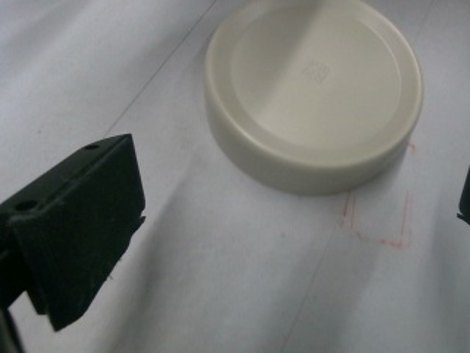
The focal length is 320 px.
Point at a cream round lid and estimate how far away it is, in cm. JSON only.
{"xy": [313, 91], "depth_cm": 11.5}
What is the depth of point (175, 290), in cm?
10.4
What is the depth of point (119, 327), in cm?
9.8
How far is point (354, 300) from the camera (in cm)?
11.0
